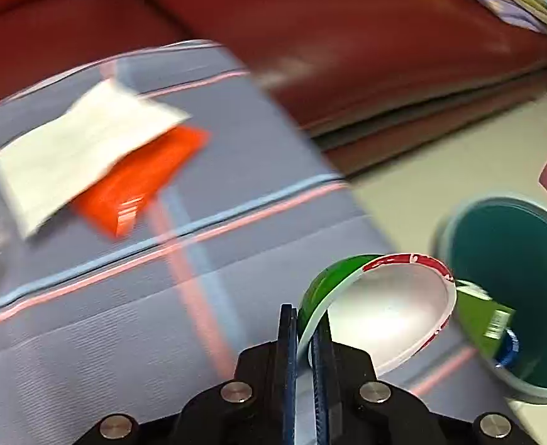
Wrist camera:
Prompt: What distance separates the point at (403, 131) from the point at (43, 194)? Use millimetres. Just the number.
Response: 710

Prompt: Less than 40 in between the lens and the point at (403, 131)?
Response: yes

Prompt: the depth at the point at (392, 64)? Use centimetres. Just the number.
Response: 59.5

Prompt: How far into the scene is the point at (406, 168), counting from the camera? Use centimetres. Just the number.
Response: 98.7

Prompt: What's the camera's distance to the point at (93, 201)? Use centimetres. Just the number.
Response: 24.4

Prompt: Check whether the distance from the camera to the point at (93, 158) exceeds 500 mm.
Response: no

